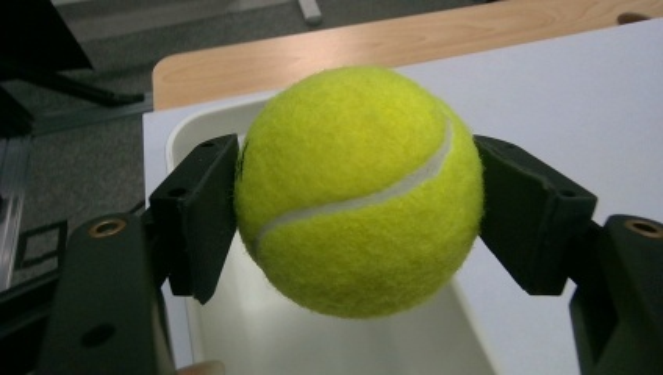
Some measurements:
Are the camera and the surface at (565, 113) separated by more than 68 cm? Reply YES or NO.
NO.
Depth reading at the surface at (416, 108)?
6.7 cm.
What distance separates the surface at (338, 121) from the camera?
6.3 cm.
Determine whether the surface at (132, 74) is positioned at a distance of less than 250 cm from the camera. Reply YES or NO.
YES.
